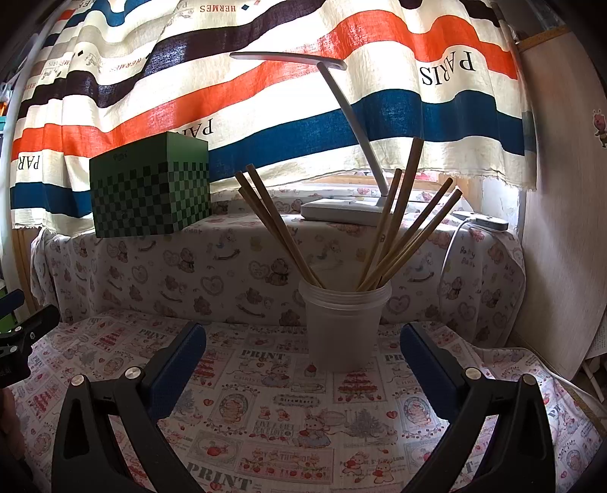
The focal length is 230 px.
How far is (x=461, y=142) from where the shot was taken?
23.5 cm

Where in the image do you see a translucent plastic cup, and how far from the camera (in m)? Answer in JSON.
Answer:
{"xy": [343, 326], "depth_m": 0.210}

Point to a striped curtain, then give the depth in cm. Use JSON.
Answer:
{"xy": [266, 99], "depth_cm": 32.9}

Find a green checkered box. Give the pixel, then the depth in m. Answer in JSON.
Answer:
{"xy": [152, 193], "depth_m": 0.247}

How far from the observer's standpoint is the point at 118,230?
0.263m

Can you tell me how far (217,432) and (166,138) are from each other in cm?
32.1

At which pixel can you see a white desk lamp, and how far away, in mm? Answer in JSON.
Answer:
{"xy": [342, 209], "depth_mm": 284}

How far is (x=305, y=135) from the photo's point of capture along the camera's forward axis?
34.7 cm

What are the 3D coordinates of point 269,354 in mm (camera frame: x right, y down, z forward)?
(-42, 121, 266)

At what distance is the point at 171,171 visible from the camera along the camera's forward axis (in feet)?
0.807

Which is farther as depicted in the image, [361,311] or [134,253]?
[134,253]

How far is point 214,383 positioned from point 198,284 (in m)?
0.149

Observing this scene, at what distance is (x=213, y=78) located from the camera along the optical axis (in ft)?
1.051

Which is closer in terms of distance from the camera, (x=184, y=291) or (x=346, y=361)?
(x=346, y=361)

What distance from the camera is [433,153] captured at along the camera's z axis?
287mm

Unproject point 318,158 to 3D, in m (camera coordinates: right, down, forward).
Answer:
(0.025, -0.160, 0.361)

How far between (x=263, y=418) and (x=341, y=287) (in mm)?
180

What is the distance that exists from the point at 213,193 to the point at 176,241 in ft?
0.425

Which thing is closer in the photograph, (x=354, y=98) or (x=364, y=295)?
(x=364, y=295)

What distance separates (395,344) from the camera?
0.276 m

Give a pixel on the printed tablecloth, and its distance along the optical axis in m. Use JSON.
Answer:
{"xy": [288, 410], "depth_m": 0.184}

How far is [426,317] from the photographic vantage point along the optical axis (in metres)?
0.312
